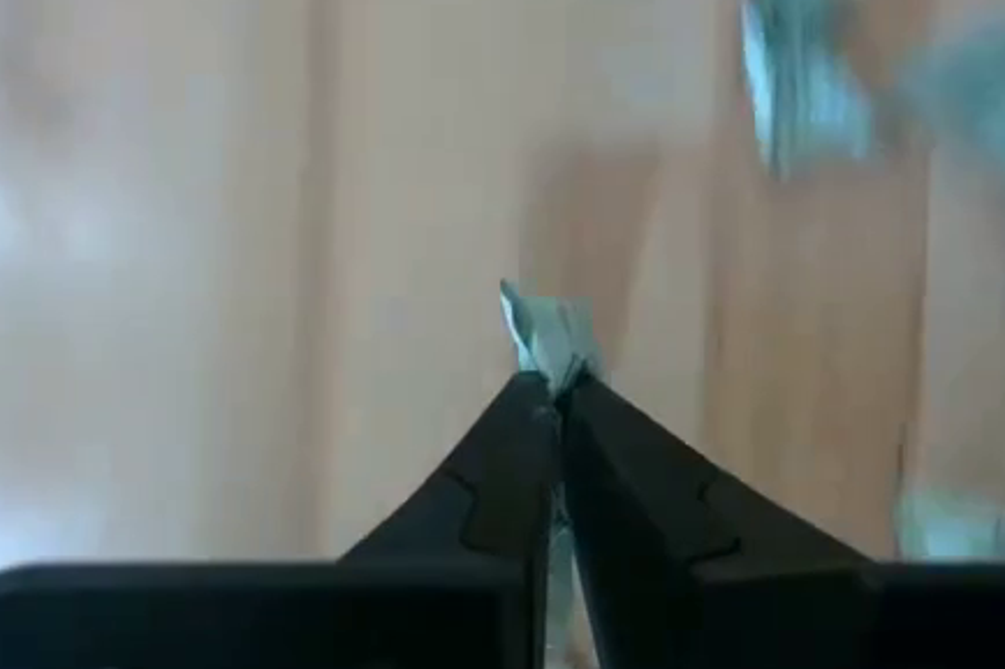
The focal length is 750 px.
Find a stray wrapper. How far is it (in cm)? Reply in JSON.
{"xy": [813, 105], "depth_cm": 16.0}
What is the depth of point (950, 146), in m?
0.153
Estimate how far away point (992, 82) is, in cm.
15.1
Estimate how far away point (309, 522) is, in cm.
19.4
